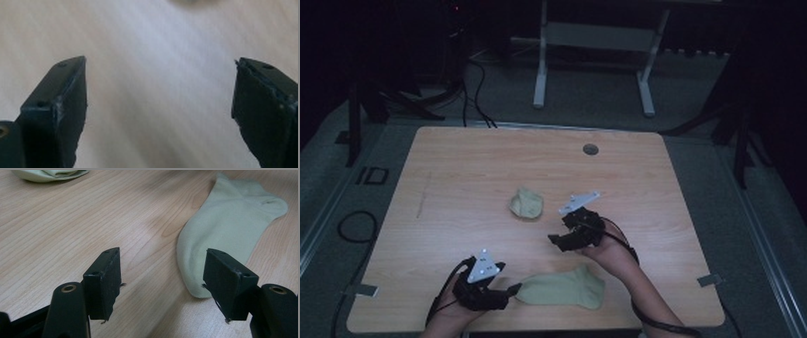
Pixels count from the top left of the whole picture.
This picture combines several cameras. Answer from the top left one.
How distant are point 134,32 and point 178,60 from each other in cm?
3.2

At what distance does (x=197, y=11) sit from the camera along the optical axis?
183 mm

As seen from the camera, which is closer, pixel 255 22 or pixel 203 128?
pixel 203 128

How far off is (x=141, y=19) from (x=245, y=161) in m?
0.101

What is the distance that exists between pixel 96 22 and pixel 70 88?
0.106 meters

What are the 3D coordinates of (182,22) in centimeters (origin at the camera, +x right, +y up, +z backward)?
(2.1, 3.9, -18.0)

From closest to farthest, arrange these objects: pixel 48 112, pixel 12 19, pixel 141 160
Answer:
pixel 48 112
pixel 141 160
pixel 12 19

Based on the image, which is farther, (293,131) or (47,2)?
(47,2)

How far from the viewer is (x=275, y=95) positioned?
0.258 feet

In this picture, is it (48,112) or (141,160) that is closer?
(48,112)

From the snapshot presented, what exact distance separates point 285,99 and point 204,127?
88mm

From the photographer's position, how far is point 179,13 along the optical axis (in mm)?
182

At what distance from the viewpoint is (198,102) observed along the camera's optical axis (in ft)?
0.542

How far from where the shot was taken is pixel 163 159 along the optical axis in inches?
6.11

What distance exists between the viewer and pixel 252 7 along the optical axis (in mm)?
186

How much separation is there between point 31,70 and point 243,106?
0.123m

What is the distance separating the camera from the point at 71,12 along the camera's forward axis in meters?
0.179

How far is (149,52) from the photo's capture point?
0.568 feet

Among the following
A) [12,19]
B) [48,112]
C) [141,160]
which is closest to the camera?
[48,112]

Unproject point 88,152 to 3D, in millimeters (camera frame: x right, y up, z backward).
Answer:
(-32, -36, -154)

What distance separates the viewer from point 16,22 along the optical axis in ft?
0.576

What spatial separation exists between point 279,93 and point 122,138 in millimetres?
97

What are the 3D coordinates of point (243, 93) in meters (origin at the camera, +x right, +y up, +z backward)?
(0.030, -0.003, -0.096)
